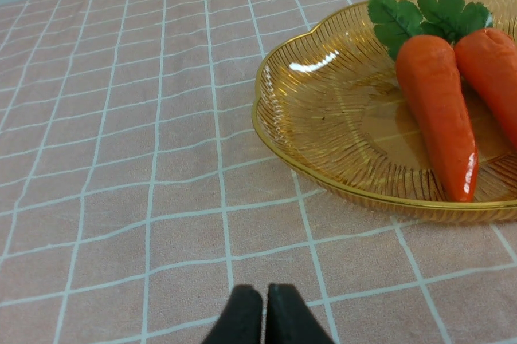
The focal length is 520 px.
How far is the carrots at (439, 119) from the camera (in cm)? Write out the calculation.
Real span ≈ 3.1 cm
Edge pixels: (417, 125), (468, 113)
Span in the image = sqrt((468 - 417)^2 + (125 - 113)^2) = 52 px
Depth = focal length * real span / span in the image = 520 * 3.1 / 52 = 31.0 cm
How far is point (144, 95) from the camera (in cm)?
45.0
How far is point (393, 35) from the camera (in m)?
0.382
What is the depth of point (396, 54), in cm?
38.3
